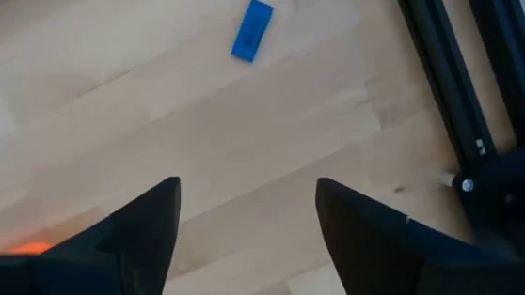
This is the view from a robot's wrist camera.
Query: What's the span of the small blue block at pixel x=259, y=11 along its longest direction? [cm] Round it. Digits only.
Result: 5
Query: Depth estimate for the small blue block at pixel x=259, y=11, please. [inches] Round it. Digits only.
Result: 10
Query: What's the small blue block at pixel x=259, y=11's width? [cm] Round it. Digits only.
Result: 2
